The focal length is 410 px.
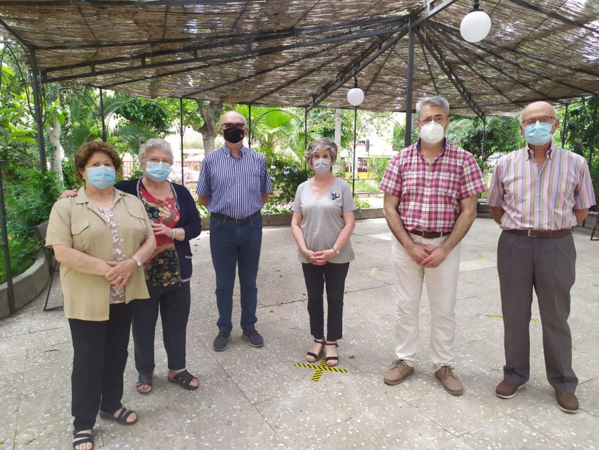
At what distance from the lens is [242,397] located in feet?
8.25

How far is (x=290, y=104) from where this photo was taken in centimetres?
995

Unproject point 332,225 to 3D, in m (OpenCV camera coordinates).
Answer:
(0.23, 0.00, 2.80)

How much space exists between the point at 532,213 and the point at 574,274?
0.45 metres

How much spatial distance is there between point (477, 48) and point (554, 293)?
5766mm

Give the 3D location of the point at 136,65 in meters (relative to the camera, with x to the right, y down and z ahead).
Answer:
(-2.45, -2.40, 6.13)

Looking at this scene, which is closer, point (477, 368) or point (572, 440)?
point (572, 440)

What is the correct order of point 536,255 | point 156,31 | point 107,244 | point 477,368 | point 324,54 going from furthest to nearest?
1. point 324,54
2. point 156,31
3. point 477,368
4. point 536,255
5. point 107,244

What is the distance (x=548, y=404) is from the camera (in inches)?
95.8

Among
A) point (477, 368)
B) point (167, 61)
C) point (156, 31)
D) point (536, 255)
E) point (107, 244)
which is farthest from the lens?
point (167, 61)

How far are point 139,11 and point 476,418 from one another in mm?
4689

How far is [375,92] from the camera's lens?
9430 mm

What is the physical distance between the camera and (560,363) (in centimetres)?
243

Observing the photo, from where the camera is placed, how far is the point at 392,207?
266 cm

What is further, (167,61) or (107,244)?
(167,61)

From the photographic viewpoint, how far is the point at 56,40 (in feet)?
15.7

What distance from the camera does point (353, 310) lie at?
4031 mm

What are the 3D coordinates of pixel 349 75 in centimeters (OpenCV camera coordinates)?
(98, -293, 798)

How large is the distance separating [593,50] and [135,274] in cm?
754

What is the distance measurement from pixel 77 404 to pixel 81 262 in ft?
2.47

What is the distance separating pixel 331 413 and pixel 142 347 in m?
1.22

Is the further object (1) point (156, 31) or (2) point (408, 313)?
(1) point (156, 31)

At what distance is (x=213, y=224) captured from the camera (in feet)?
10.2
